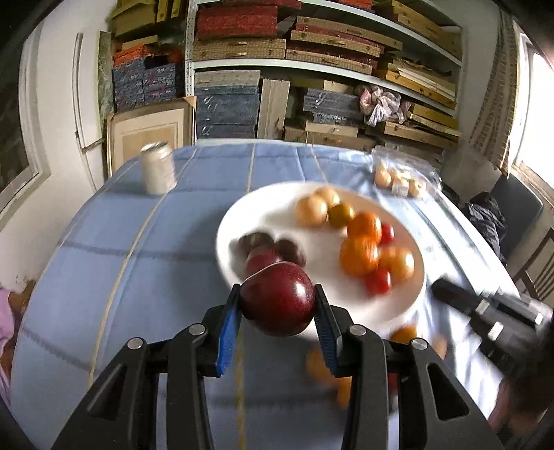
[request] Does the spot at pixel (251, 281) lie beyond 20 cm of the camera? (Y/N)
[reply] N
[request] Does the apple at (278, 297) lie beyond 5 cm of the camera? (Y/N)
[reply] Y
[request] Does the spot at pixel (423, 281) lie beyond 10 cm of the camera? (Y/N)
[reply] Y
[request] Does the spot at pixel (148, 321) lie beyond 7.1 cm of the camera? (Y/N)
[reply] Y
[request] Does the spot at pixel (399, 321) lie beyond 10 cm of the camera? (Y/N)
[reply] Y
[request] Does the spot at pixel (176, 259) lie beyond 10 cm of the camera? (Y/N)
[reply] Y
